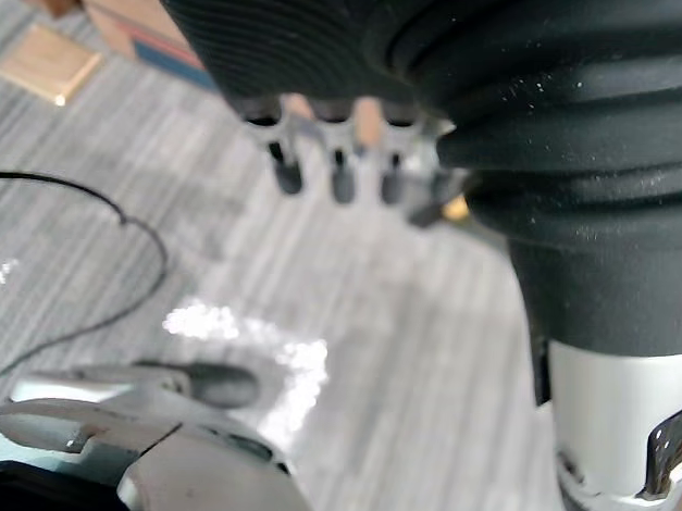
what depth is point (146,434) at
Tell me briefly.
The range from the camera to point (146,434) is 165 millimeters.
How much more distant from the viewpoint is point (468,448) than point (125,312)? Tell me briefly.
Point (468,448) is farther from the camera than point (125,312) by 82 millimeters.
the camera and point (307,202) less than 350 millimeters apart? True or false?
False.
